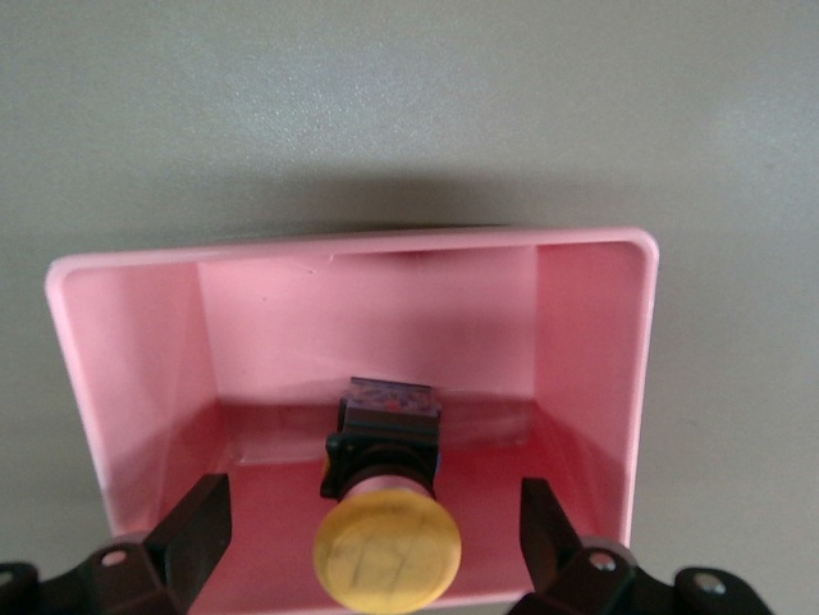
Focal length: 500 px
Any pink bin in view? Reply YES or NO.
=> YES.
